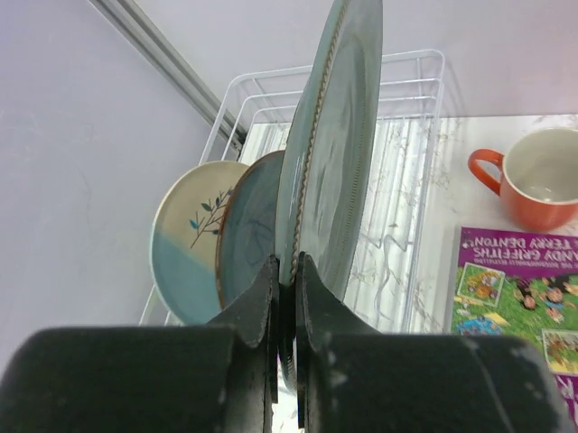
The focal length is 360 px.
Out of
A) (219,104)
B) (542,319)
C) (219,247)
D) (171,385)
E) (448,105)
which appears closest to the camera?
(171,385)

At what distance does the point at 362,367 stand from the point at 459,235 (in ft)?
1.425

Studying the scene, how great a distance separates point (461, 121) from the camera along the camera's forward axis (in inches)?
19.10

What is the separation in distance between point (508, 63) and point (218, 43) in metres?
0.363

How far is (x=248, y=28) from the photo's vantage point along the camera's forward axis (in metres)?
0.443

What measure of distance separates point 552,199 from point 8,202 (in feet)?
1.925

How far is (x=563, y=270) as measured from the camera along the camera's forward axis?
35.0 cm

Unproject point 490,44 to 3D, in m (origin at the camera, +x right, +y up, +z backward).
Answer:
(0.211, 0.186, -0.376)

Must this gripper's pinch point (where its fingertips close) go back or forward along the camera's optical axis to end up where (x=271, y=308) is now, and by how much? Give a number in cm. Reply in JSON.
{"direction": "back", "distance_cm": 6.0}

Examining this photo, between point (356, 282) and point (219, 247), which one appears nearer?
point (219, 247)

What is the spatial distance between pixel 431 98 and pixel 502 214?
0.174m

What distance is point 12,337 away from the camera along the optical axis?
390 millimetres

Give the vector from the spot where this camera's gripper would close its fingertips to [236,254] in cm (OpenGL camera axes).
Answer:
(-5.0, -1.4, -16.5)

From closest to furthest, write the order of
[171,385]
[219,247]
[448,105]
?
[171,385] < [219,247] < [448,105]

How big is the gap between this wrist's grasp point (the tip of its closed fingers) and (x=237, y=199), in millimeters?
173

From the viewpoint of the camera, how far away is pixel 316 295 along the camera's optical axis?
0.096m

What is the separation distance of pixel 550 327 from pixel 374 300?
0.179 m

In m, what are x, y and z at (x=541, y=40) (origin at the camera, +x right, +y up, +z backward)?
(0.252, 0.181, -0.356)

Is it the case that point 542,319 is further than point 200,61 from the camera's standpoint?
No

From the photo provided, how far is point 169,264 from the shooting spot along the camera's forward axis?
1.194 feet

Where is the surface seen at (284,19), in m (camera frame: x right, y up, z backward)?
(-0.012, 0.236, -0.417)

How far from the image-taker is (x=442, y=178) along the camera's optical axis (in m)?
0.465

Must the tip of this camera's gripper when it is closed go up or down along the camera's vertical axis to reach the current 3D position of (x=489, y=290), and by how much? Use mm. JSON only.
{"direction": "down", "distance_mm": 58}

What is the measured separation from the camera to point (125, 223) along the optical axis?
50.1 centimetres

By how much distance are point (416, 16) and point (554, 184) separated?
229 mm

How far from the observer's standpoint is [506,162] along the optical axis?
13.52 inches
